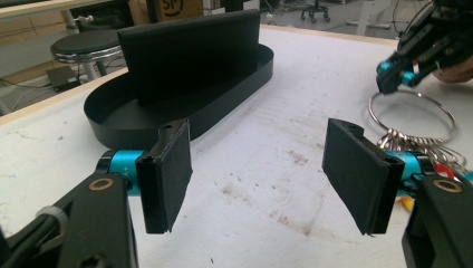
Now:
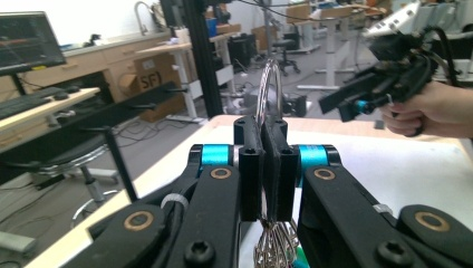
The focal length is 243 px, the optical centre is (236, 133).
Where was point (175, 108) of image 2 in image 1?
hidden
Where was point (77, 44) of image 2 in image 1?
out of view
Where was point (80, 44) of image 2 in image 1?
out of view
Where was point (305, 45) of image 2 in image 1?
out of view
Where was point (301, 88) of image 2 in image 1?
hidden
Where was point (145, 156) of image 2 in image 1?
hidden
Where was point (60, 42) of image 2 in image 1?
out of view
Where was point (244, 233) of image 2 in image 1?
[256, 87]
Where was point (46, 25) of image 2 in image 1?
out of view
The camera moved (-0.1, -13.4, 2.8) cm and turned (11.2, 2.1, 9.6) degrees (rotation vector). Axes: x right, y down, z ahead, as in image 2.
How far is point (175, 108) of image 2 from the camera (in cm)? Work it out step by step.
Match in image 1: hidden, so can't triangulate
Estimated depth ≈ 266.4 cm
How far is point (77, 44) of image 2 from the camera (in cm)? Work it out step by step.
Match in image 1: out of view, so can't triangulate
Estimated depth ≈ 239.6 cm
